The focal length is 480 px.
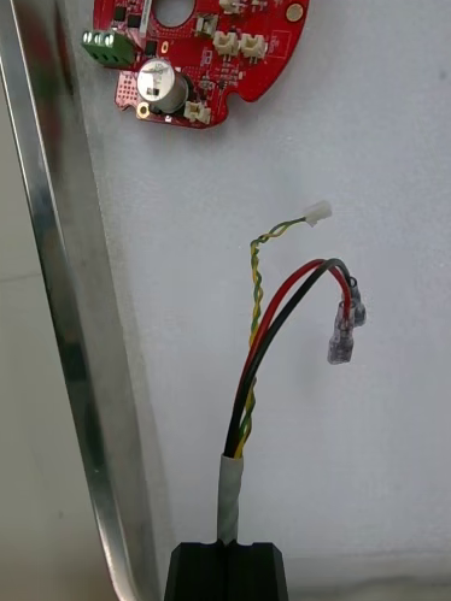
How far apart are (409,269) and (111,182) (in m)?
0.132

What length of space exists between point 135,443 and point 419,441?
126mm

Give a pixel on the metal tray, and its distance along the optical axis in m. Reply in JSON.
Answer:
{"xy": [64, 304], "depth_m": 0.190}

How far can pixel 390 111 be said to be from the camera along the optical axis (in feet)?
0.631

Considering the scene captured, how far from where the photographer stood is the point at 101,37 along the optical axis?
19.0 centimetres

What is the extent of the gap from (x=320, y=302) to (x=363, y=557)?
11.8 centimetres

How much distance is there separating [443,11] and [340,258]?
10.1cm

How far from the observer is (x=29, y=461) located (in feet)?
0.783

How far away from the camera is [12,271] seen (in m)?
0.229

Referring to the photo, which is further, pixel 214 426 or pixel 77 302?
pixel 214 426

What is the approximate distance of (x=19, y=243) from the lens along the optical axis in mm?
227

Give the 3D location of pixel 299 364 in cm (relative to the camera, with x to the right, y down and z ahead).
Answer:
(3.2, 2.8, 20.6)

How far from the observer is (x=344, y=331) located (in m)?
0.202

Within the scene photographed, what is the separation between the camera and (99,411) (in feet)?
0.637

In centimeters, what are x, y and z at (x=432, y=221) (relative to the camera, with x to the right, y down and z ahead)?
(8.4, -3.2, 19.4)

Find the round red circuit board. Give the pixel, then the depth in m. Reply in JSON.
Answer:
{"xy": [195, 13], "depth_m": 0.188}

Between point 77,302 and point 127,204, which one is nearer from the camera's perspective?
point 77,302

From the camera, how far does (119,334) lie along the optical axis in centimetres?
21.5
